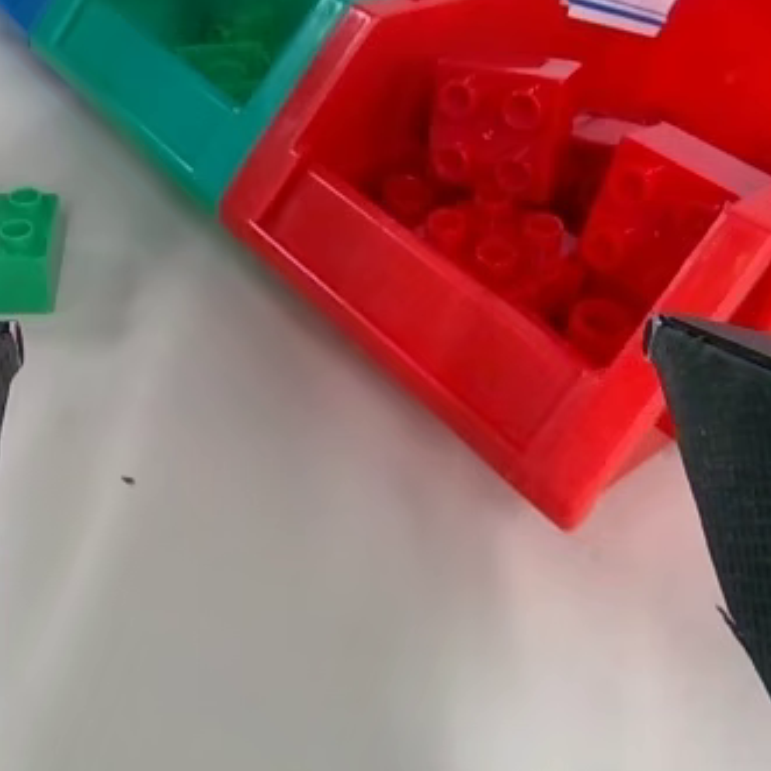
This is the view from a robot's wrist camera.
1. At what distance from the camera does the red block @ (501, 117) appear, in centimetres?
22.1
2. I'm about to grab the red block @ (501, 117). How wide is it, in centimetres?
3.4
